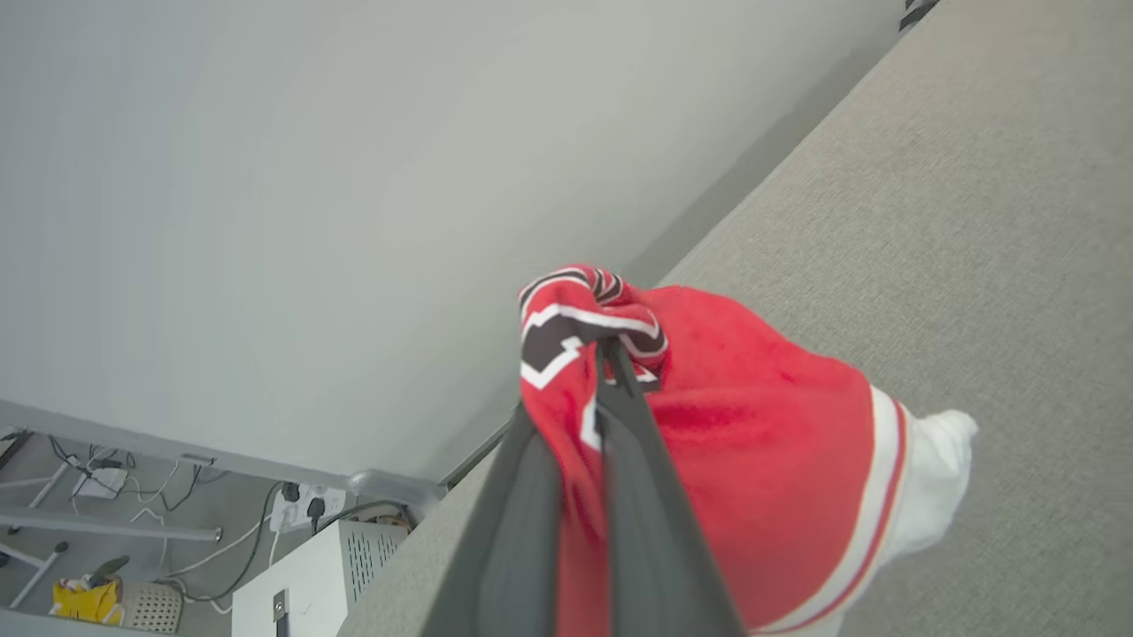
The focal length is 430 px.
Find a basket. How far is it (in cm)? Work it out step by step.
Pixel: (151, 600)
Opposite edges: (121, 603), (181, 611)
Size in pixels = sqrt((181 - 121)^2 + (611 - 603)^2) = 61 px
Actual size: about 12.6 cm
Depth = focal length * actual size / size in pixels = 430 * 12.6 / 61 = 88.8 cm
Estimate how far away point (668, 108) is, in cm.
50.5
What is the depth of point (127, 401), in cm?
37.0
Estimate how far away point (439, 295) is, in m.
0.49
